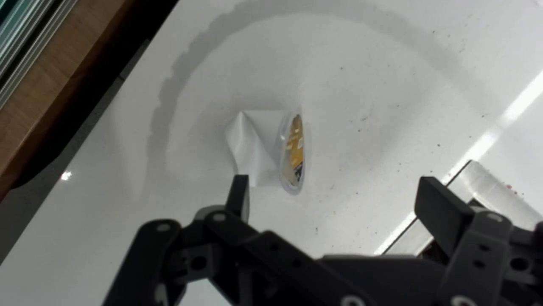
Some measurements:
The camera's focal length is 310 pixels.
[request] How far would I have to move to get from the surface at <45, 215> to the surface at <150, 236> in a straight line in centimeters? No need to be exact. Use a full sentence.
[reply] Measured point to point, the surface at <45, 215> and the surface at <150, 236> are 17 centimeters apart.
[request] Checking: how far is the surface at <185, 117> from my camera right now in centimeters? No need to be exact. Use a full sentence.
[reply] Along the camera's viewing axis, the surface at <185, 117> is 21 centimeters out.
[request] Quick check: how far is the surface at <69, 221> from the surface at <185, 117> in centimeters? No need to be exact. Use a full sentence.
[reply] A straight line from the surface at <69, 221> to the surface at <185, 117> would be 11 centimeters long.
